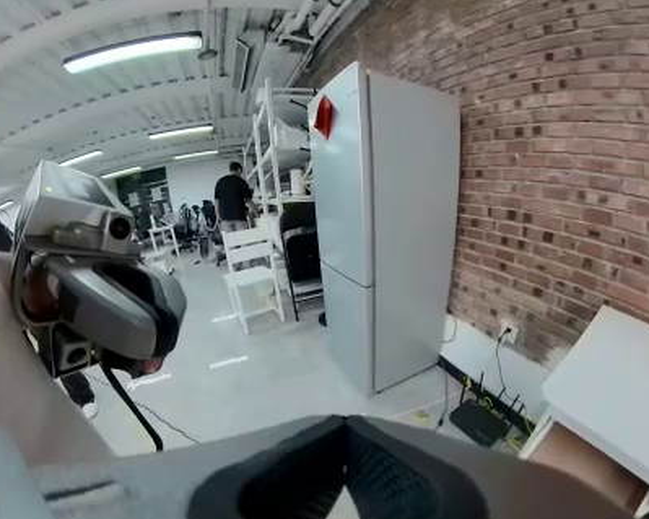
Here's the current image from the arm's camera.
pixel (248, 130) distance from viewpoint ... 5.358m.
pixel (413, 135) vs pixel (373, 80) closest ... Pixel (373, 80).
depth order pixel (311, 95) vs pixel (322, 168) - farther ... Pixel (311, 95).
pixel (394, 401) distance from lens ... 1.176m.
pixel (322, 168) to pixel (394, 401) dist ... 1.282m.
